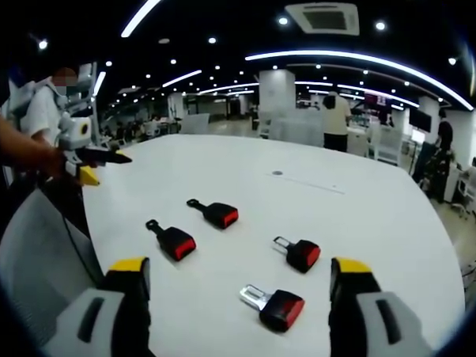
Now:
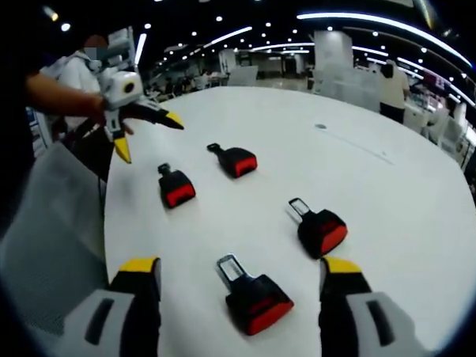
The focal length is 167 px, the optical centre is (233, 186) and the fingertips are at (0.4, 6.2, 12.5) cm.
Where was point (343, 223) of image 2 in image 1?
[316, 245]
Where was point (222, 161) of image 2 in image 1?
[207, 215]
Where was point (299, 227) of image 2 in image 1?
[286, 256]
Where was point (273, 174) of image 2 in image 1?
[253, 221]
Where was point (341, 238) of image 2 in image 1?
[317, 255]
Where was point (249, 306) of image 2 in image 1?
[277, 312]
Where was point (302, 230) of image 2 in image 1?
[289, 257]
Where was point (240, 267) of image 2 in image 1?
[259, 290]
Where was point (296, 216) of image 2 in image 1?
[282, 249]
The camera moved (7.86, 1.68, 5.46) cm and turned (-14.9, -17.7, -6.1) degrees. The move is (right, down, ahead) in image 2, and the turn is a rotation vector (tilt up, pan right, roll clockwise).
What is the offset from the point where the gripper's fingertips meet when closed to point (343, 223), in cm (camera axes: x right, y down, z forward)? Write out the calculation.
In image 1: (316, 245)
Lens distortion: too large to triangulate
Depth by eye ~ 15.6 cm
Right of the camera ~ 12.5 cm
Down from the camera ~ 4.2 cm
Offset = (right, down, depth) - fingertips = (12.5, 4.2, 15.6) - (0.4, 6.2, 12.5) = (12.1, -2.0, 3.1) cm
Between the fingers? no
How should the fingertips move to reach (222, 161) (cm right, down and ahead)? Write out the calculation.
In image 1: (207, 215)
Lens distortion: small
Corrected for the turn = (207, 215) rotated by (14.9, 17.7, 6.1) degrees = (259, 171)
Disparity in x = 259 - 222 = 37 px
Pixels from centre = 259 - 233 = 26 px
Depth = (focal length * move right - pixels from centre * move ahead) / disparity = (167 * 7.86 - 26 * 5.46) / 37 = (1312.62 - 141.96) / 37 = 1170.66 / 37 = 31.6 cm
Right of the camera = (x - centre x) * depth / focal length = (222 - 233) * 31.6 / 167 = -2.1 cm
Down from the camera = (y - centre y) * depth / focal length = (161 - 186) * 31.6 / 167 = -4.7 cm
Offset = (right, down, depth) - fingertips = (-2.1, -4.7, 31.6) - (0.4, 6.2, 12.5) = (-2.5, -10.9, 19.1) cm
Between the fingers? no
